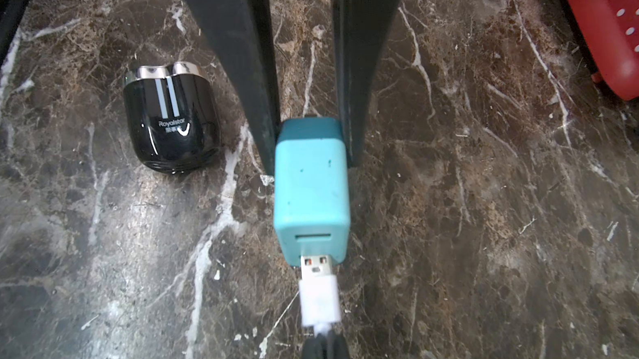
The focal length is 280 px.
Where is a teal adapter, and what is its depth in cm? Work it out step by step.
Location: (313, 195)
Opposite edges: (275, 193), (347, 189)
Size in pixels = sqrt((347 - 275)^2 + (193 - 189)^2) = 72 px
Actual size: about 2.4 cm
Distance from the camera = focal length * actual size / size in pixels = 280 * 2.4 / 72 = 9.3 cm
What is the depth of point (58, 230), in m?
0.172
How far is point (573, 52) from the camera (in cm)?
33.4
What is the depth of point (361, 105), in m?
0.096
